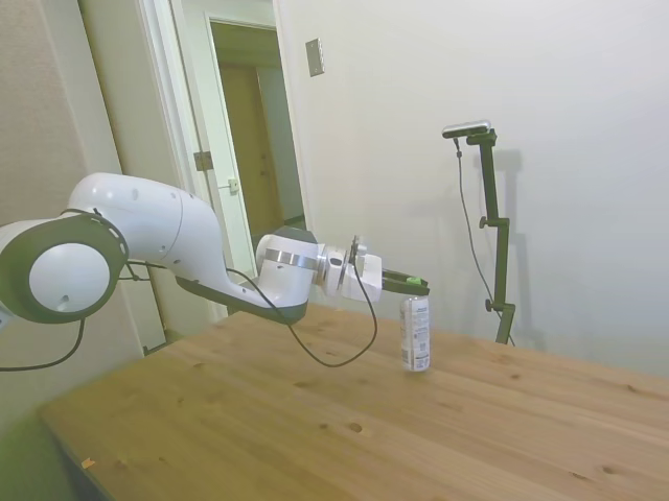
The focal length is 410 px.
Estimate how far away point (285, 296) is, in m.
0.718
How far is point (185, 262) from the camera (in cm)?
58.1
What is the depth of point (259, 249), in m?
0.817
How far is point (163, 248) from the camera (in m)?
0.555
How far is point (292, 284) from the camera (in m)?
0.722
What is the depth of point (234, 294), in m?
0.654
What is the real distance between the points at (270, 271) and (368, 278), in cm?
18.5
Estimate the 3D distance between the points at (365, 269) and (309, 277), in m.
0.132
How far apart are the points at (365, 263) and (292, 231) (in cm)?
19.8
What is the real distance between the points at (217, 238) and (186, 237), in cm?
5.5
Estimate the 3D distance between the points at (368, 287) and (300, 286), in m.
0.124
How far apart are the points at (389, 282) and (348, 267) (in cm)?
9.2
